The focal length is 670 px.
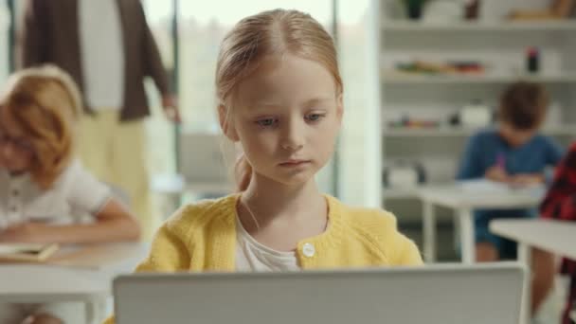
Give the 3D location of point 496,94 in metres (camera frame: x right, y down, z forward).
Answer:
(1.62, -0.53, 5.20)

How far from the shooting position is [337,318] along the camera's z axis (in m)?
0.56

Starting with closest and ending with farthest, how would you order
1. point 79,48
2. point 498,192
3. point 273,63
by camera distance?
point 273,63
point 498,192
point 79,48

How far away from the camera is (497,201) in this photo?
2.94 meters

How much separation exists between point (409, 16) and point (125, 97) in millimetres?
2243

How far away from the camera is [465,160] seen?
3707 mm

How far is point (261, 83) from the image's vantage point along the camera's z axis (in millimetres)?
821

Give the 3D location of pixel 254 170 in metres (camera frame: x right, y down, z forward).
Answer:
(-0.04, 0.01, 0.89)

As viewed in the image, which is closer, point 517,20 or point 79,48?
point 79,48

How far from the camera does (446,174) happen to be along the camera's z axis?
525 cm

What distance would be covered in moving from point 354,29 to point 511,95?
8.11 feet

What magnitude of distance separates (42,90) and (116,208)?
0.38 m

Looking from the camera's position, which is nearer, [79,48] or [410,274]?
[410,274]

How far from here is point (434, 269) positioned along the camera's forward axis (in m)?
0.54

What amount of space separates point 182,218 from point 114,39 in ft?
10.2

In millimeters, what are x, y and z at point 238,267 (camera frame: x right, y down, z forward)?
(-65, 139, 879)

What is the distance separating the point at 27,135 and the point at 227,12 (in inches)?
144

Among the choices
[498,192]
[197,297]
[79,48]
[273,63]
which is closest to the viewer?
[197,297]

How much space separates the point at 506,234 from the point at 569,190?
0.34 m

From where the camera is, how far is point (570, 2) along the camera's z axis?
4973 mm

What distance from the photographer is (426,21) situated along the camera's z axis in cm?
485

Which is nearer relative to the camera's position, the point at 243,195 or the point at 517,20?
the point at 243,195

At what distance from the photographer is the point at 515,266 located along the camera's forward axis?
1.82 ft
